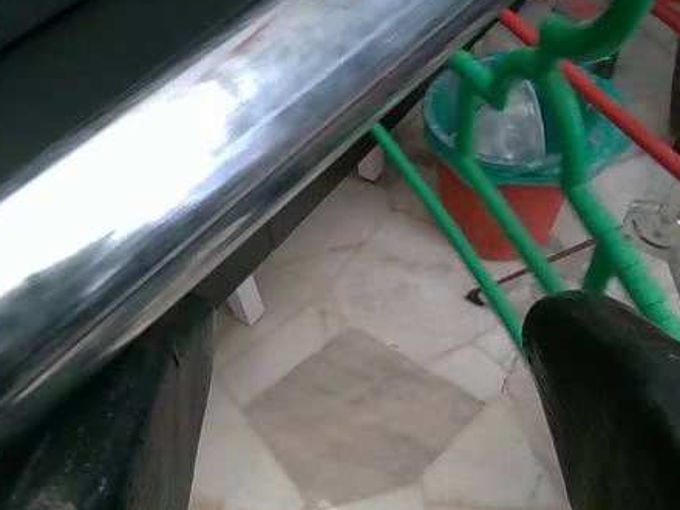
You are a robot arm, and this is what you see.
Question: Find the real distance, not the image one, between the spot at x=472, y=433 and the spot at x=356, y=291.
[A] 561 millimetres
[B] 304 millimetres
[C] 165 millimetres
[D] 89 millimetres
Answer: B

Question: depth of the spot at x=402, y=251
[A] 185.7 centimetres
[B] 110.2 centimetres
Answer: B

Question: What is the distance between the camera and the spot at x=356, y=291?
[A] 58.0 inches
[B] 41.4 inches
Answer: B

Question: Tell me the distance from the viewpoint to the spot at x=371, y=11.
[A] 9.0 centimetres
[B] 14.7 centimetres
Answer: A

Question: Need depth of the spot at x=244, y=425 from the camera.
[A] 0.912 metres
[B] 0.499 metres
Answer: A

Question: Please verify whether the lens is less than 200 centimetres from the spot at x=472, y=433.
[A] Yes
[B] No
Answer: A

